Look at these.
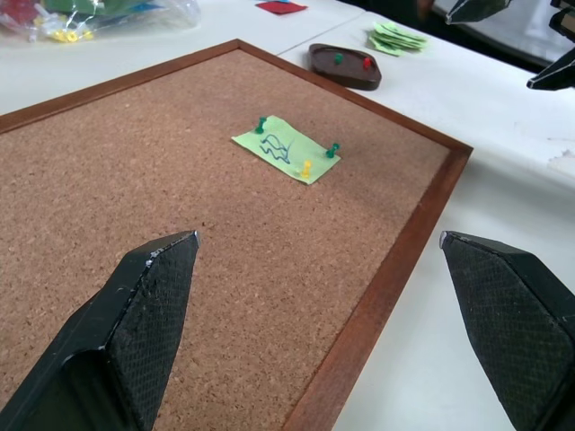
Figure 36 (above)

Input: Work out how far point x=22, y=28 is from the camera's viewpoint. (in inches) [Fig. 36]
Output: about 13.6 inches
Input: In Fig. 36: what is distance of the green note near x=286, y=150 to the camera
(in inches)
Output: about 11.3 inches
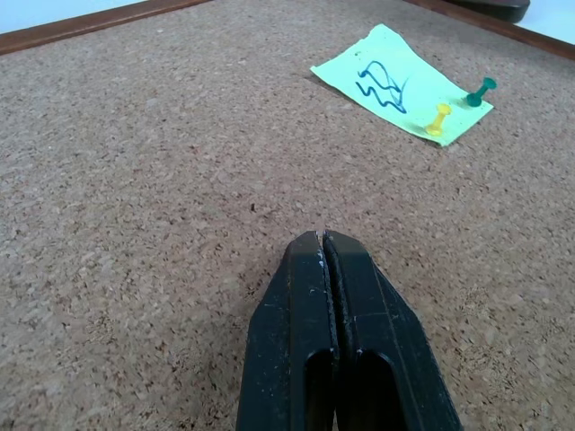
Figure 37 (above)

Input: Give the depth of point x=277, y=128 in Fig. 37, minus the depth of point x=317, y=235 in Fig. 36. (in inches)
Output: -3.2 inches
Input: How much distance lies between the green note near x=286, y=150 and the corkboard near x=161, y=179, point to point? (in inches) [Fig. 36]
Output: about 4.0 inches
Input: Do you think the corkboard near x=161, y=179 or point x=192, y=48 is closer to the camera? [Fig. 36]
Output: the corkboard near x=161, y=179
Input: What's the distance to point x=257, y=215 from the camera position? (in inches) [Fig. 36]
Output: about 9.2 inches
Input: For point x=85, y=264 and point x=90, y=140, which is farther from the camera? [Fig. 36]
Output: point x=90, y=140
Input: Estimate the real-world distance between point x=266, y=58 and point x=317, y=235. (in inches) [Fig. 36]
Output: about 10.2 inches
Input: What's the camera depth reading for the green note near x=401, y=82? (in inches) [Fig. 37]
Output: about 7.0 inches
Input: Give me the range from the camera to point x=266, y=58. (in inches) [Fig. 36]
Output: about 15.8 inches
